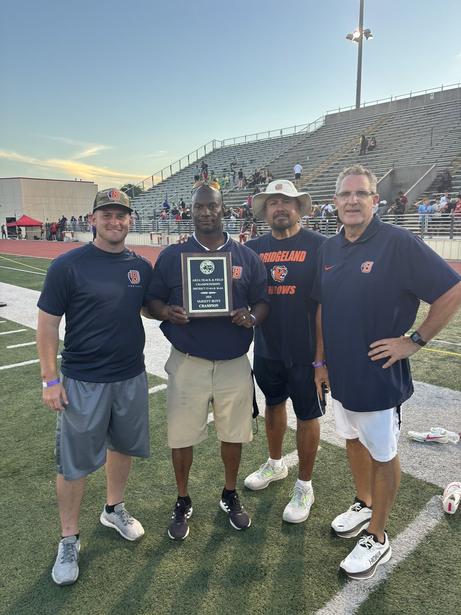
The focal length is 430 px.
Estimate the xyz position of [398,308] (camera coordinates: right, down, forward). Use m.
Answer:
(0.87, 0.00, 2.21)

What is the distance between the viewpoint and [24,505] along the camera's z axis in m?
2.87

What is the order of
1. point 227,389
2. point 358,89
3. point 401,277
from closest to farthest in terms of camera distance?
1. point 401,277
2. point 227,389
3. point 358,89

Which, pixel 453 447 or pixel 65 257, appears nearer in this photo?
pixel 65 257

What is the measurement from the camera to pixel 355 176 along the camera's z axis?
7.76 feet

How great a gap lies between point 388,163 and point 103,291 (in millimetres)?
26506

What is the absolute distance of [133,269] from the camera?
8.17ft

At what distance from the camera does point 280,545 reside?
2.47m

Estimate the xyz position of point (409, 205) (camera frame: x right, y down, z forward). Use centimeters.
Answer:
(863, -493, 2064)

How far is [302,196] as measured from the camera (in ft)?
9.67

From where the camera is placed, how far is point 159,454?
3.50 metres

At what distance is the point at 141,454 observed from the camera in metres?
2.61

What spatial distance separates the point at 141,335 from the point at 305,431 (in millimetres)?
1251

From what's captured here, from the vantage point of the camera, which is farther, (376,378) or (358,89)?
(358,89)

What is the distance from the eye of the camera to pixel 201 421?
270cm

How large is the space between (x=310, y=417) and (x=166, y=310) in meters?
1.20

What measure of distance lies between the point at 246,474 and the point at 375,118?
37160 mm

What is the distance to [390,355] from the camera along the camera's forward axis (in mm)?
2203

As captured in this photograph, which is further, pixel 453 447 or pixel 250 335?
pixel 453 447

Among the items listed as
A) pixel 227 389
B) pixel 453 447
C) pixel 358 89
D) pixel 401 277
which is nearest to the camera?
pixel 401 277

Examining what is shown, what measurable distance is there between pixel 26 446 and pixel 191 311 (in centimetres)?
222

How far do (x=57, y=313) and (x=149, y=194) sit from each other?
4282cm

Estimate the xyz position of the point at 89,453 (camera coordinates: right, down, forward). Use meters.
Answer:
(-0.79, 0.82, 2.39)
